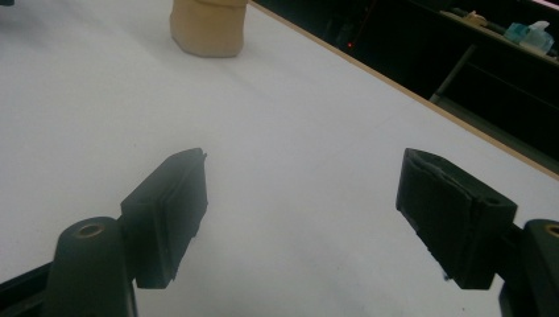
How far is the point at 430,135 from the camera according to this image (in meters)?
0.345

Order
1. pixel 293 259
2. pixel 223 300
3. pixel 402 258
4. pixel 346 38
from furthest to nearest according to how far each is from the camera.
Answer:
1. pixel 346 38
2. pixel 402 258
3. pixel 293 259
4. pixel 223 300

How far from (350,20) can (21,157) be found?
196.2 cm

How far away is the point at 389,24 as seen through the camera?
160.2cm

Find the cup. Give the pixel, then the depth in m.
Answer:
(206,27), 0.296 m

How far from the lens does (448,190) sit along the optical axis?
75 mm

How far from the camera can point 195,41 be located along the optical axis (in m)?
0.304

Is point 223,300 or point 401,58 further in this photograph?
point 401,58

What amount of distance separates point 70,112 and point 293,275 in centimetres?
18.1

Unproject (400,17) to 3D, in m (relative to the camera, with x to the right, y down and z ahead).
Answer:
(0.658, -0.762, 1.548)

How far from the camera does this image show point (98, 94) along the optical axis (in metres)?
0.217

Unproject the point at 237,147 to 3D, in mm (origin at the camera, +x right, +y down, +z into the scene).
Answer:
(-31, -8, 220)

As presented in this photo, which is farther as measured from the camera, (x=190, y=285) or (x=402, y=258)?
(x=402, y=258)

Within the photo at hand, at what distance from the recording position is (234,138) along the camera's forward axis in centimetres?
22.7

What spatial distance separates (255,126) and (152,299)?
15.6 cm

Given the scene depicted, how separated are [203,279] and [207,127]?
12.3 centimetres

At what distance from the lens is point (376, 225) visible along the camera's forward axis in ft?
0.659

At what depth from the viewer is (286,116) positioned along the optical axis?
10.90 inches
